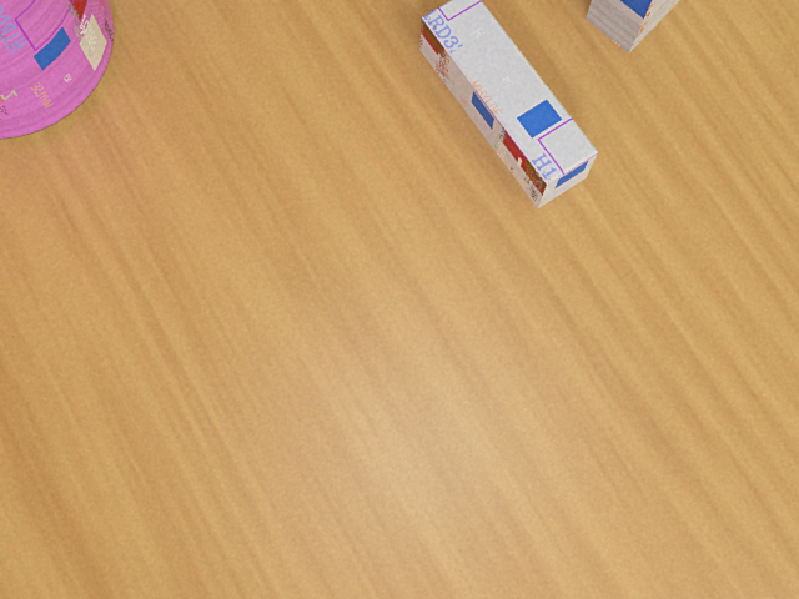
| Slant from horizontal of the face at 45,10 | 90° |
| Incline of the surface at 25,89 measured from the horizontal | 90° |
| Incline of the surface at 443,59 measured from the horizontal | 89° |
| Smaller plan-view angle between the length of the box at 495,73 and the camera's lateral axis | 56° |
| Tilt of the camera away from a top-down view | 16° |
